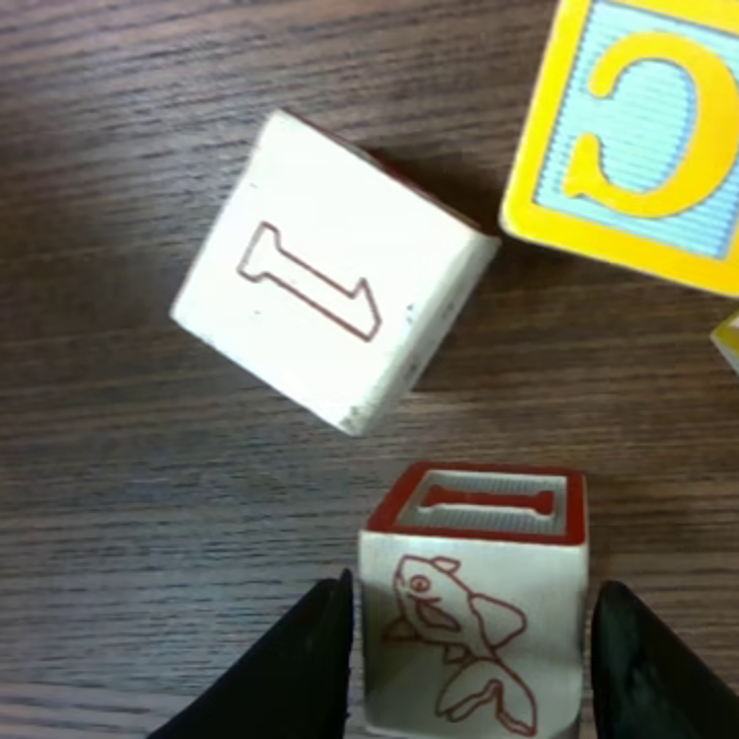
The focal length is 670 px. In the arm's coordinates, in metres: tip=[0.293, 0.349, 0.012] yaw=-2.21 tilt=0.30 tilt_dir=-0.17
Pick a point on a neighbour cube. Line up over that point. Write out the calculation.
Neighbour cube: at (680, 83)
Going straight down, the gripper lands at: (470, 612)
Gap right in the image ≈ 0.024 m
Gap up in the image ≈ 0.068 m
Image right, in the arm's axes = (cos(yaw), sin(yaw)) = (cos(-2.21), sin(-2.21)) = (-0.597, -0.803)
Image up, in the arm's axes = (-sin(yaw), cos(yaw)) = (0.803, -0.597)
Move = gap right × image right + gap up × image up = 0.024 × (-0.597, -0.803) + 0.068 × (0.803, -0.597) = (0.040, -0.060) m
Target = tip + move = (0.293, 0.349) + (0.040, -0.060) = (0.333, 0.289) m
Length of the move = √(0.040² + (-0.060)²) = 0.072 m
Already lined up (within 0.02 m)? 0.072 ≥ 0.02, so no
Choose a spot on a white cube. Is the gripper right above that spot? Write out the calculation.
White cube: at (335, 276)
Going straight down, the gripper lands at: (470, 612)
Gap right in the image ≈ -0.014 m
Gap up in the image ≈ 0.048 m
Image right, in the arm's axes = (cos(yaw), sin(yaw)) = (cos(-2.21), sin(-2.21)) = (-0.597, -0.803)
Image up, in the arm's axes = (-sin(yaw), cos(yaw)) = (0.803, -0.597)
Move = gap right × image right + gap up × image up = -0.014 × (-0.597, -0.803) + 0.048 × (0.803, -0.597) = (0.047, -0.017) m
Target = tip + move = (0.293, 0.349) + (0.047, -0.017) = (0.340, 0.332) m
Length of the move = √(0.047² + (-0.017)²) = 0.050 m
Lined up (within 0.02 m)? 0.050 ≥ 0.02, so no
